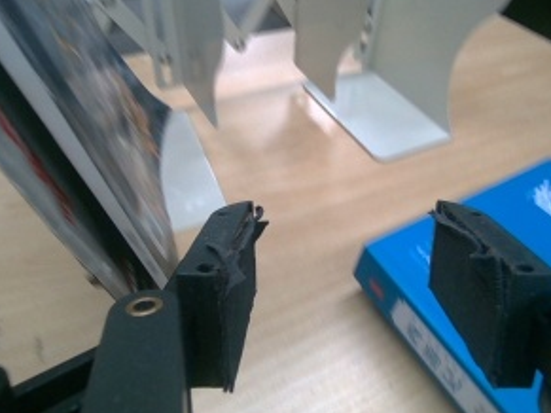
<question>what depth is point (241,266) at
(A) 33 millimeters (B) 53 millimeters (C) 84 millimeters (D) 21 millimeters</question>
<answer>C</answer>
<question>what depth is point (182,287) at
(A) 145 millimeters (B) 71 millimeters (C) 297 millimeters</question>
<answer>B</answer>
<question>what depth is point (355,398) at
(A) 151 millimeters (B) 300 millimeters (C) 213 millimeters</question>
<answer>C</answer>
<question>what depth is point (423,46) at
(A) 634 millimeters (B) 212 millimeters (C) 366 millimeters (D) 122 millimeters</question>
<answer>C</answer>
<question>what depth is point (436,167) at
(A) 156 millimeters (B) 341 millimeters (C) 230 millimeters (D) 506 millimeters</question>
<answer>B</answer>
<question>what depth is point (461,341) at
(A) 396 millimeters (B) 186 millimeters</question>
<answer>B</answer>
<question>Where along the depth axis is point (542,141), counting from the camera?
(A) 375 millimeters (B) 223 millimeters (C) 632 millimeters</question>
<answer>A</answer>
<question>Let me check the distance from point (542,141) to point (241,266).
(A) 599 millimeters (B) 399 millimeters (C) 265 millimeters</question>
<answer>B</answer>
